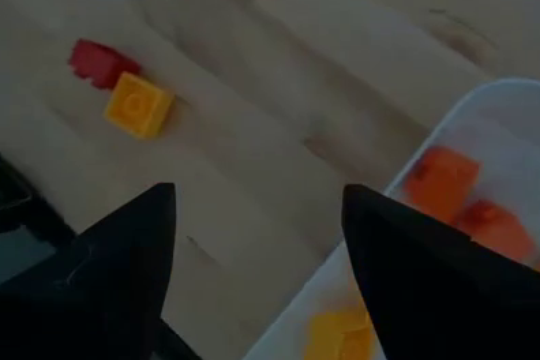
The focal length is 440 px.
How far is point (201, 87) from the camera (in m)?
0.289
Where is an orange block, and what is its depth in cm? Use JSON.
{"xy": [439, 183], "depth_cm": 21.4}
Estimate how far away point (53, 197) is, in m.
0.326
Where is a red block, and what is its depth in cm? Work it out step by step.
Location: (97, 62)
Endpoints: (72, 49), (119, 76)
Size in the image = √((119 − 72)² + (76 − 49)²) = 54 px
Physical size ≈ 3.6 cm
Distance = focal length × physical size ÷ size in the image = 440 × 3.6 ÷ 54 = 29.3 cm
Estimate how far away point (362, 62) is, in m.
0.256
